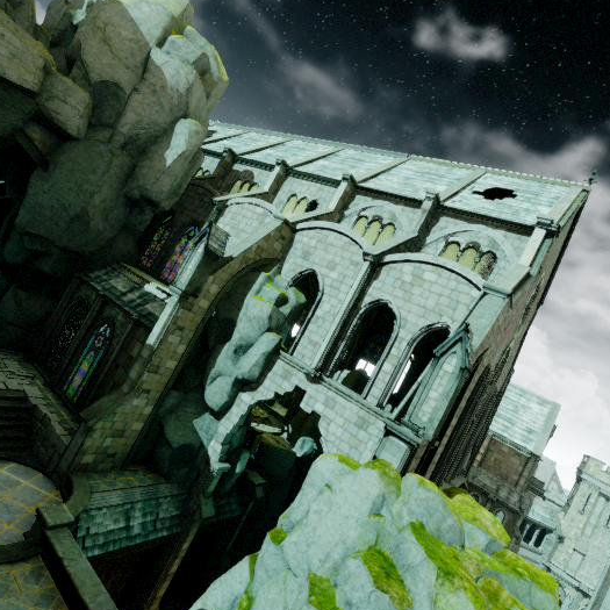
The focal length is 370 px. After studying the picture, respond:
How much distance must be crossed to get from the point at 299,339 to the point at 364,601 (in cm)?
1208

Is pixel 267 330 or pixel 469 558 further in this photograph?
pixel 267 330

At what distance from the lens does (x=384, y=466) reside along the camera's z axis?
33.2 feet

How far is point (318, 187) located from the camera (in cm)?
2579

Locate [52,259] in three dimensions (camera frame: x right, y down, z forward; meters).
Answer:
(-14.29, -2.56, 21.85)

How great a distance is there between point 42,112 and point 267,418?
2694 cm

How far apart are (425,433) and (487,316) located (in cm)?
526

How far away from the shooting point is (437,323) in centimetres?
1572

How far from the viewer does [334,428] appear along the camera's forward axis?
1643 cm

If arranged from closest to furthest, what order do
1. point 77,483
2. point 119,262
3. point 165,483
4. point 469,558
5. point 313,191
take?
point 469,558, point 77,483, point 165,483, point 119,262, point 313,191

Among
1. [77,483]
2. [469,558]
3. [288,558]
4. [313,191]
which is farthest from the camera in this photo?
[313,191]

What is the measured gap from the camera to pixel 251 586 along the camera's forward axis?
10.6m

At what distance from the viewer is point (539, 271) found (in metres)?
19.3

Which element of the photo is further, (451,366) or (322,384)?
(322,384)

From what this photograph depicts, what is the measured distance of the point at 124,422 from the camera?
1732 centimetres

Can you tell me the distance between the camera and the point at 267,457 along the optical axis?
2709cm

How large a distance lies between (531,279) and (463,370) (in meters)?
9.29

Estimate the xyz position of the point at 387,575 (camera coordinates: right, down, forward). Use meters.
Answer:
(1.86, 6.08, 8.18)

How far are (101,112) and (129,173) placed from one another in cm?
366

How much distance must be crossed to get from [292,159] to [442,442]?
24003 mm

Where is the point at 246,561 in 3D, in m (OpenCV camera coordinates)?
(-1.71, 7.64, 11.02)

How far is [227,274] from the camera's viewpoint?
18.7m
